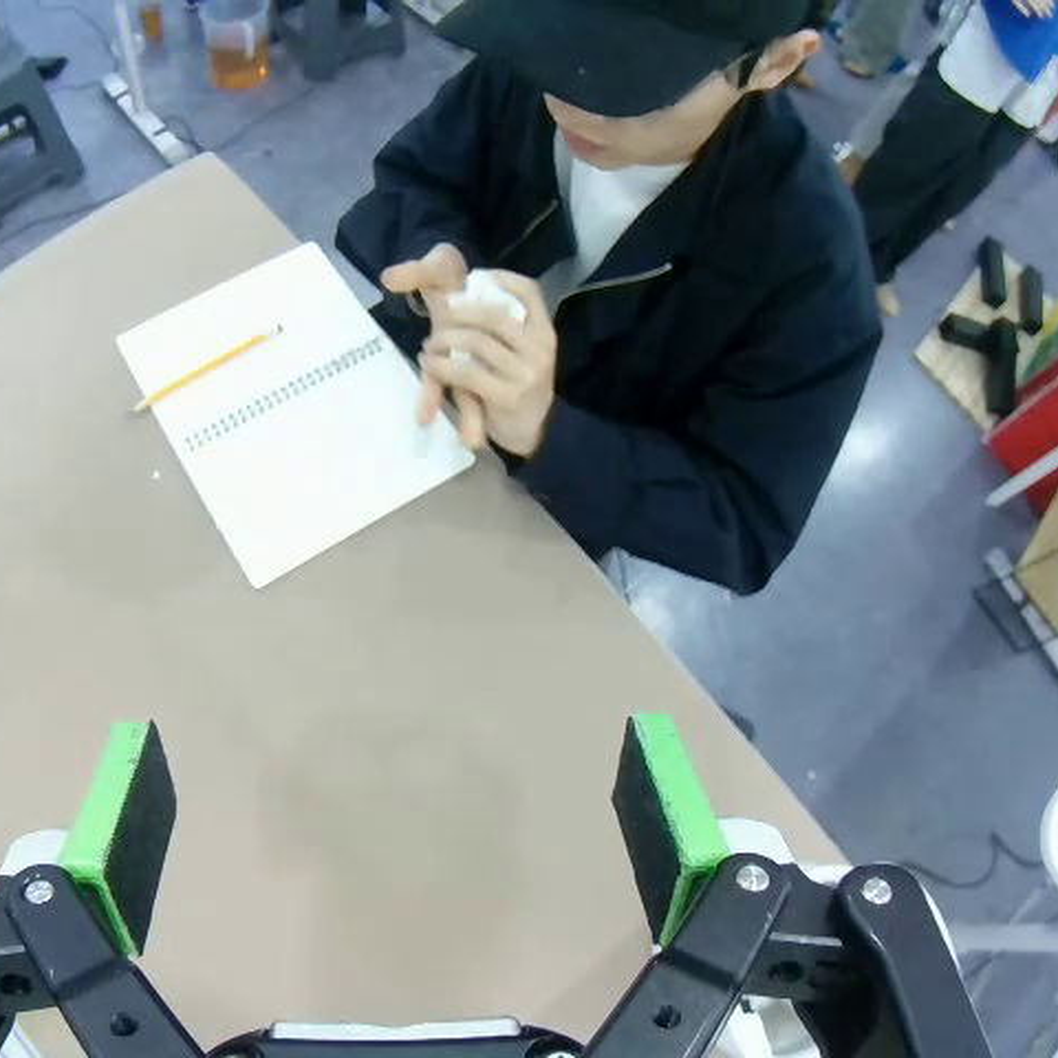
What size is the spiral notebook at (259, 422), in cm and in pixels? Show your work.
Real size ≈ 20.8 cm
Edge pixels: (184, 465), (393, 346)
Apparent size = √((393 − 184)² + (465 − 346)²) = 241 px
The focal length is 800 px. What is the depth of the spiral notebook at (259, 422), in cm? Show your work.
Depth = focal length × real size ÷ apparent size = 800 × 20.8 ÷ 241 = 69.0 cm
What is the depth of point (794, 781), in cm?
151.7
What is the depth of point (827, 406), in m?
0.563
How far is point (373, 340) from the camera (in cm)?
69.3
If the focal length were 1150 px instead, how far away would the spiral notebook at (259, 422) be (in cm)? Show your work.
Depth = focal length × real size ÷ apparent size = 1150 × 20.8 ÷ 241 = 99.3 cm
